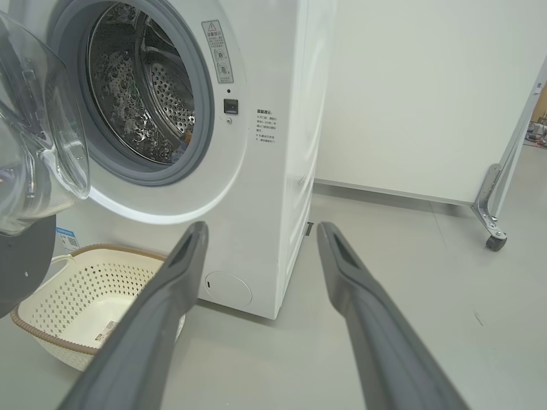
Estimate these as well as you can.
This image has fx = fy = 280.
The camera is separated from the basket at pixel 75,285 by 0.58 m.
From the viewpoint of this photo, the machine at pixel 274,188 is 0.46 m away.
The camera sees the white partition at pixel 429,97 at a depth of 0.94 m.
The scene depth at point 205,49 is 0.41 m.
Compared with point 229,41, point 252,364 is farther from the lens by 0.15 m.
The vector from the basket at pixel 75,285 to the white partition at pixel 429,97 has a length of 1.14 m.
Relative to the camera, point 70,40 sits at a depth of 0.47 m.
From the viewpoint of this photo, point 218,312 is 0.65 m away.
